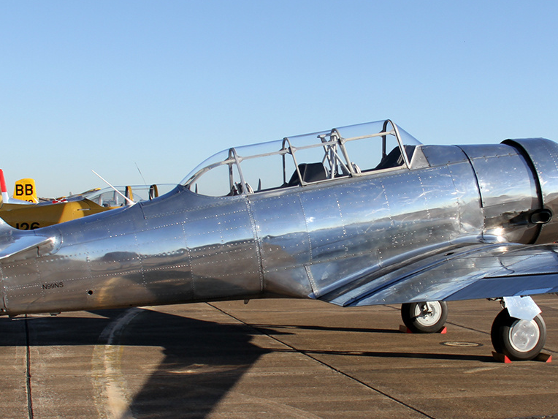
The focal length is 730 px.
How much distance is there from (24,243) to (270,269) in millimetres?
2786

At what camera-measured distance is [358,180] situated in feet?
30.3

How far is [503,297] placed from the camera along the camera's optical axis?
25.5 ft

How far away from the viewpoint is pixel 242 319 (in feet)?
41.2

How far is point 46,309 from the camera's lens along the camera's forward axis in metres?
8.43

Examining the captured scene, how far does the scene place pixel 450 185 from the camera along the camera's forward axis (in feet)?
31.4

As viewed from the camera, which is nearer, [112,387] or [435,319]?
[112,387]

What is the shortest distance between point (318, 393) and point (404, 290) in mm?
1685

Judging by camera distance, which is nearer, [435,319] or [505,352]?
[505,352]

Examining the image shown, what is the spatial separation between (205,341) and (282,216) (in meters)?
2.42

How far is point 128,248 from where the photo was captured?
8.40 m

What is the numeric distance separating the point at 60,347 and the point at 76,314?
3.92 m

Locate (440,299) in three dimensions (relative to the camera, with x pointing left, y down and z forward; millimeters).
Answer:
(-1726, 962, 7643)

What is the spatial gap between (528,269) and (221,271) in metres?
3.50

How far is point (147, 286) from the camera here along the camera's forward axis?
8.38 meters

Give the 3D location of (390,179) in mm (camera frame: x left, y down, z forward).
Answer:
(-1445, -386, 9355)

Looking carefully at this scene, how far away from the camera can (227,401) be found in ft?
21.9

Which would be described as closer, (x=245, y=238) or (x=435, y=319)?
(x=245, y=238)

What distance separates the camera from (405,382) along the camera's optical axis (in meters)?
7.42

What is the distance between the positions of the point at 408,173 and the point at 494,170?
4.33 ft

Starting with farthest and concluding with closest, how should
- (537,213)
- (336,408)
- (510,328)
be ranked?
(537,213)
(510,328)
(336,408)

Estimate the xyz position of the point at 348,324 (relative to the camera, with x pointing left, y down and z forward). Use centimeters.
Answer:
(-114, 188, 1177)

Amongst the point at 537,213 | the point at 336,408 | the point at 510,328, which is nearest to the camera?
the point at 336,408
